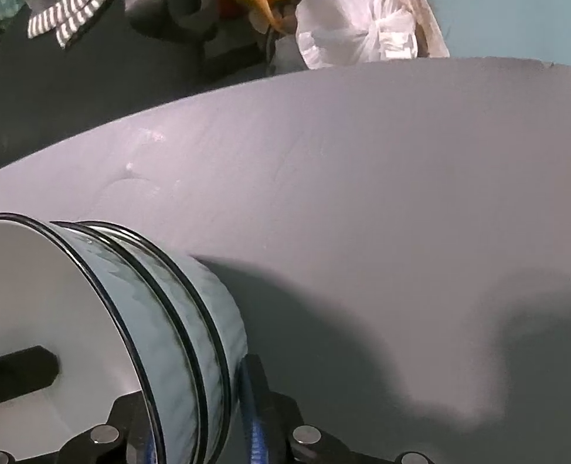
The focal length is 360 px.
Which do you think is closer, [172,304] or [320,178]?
[172,304]

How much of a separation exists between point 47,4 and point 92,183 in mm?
548

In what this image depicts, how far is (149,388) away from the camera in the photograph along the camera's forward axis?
0.218ft

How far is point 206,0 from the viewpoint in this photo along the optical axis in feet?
1.297

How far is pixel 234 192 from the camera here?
160mm

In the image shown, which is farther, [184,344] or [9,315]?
[9,315]

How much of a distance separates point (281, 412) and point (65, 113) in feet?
1.747

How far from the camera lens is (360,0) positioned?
0.444m

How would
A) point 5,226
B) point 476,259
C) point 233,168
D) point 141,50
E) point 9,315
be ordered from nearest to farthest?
point 5,226 → point 9,315 → point 476,259 → point 233,168 → point 141,50

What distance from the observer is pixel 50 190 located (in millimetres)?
184

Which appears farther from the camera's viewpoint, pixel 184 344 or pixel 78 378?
pixel 78 378

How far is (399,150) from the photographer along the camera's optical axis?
0.478 feet

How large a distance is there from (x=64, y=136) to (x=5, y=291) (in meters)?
0.439

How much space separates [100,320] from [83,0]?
0.557 meters

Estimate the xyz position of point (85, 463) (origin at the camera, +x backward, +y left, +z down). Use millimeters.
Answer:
(-55, 39, 48)

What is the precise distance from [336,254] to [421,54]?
45.9cm

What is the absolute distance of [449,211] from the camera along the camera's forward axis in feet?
0.462

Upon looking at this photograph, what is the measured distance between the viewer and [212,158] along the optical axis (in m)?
0.163

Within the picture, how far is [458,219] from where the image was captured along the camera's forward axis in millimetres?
140

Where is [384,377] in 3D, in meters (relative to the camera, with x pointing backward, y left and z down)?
(-0.144, -0.045, 0.060)

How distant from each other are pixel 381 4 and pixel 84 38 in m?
0.442

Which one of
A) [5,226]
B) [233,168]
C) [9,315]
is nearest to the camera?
[5,226]

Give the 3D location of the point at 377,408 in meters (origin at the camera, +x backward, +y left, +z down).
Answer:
(-0.144, -0.044, 0.075)
